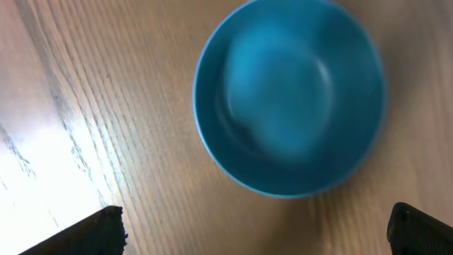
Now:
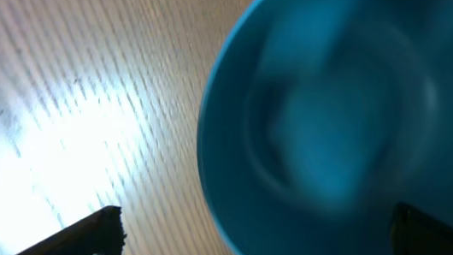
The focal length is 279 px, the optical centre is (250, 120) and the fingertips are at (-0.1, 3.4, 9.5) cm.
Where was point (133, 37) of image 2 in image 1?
[146, 49]
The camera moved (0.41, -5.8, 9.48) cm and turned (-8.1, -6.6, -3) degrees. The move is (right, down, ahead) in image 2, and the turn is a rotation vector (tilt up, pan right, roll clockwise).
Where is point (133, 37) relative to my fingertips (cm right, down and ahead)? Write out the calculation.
In image 1: (146, 49)
Lens distortion: small
With the camera's turn undone = (146, 49) rotated by (8.1, 6.6, 3) degrees = (182, 4)
Parallax in x = 182 - 133 = 49 px
Pixels from centre = 182 - 250 = -68 px
Depth = (focal length × move right - pixels from centre × move ahead) / parallax = (279 × 0.41 - (-68) × 9.48) / 49 = (114.39 - (-644.64)) / 49 = 759.03 / 49 = 15.5 cm
Right of the camera = (x - centre x) × depth / focal length = (133 - 250) × 15.5 / 279 = -6.5 cm
Down from the camera = (y - centre y) × depth / focal length = (37 - 120) × 15.5 / 279 = -4.6 cm
From the fingertips = (right, down, depth) - fingertips = (-6.5, -4.6, 15.5) - (-0.1, 3.4, 9.5) = (-6.4, -8.0, 6.0) cm
Would closing now pinch that exact spot? no
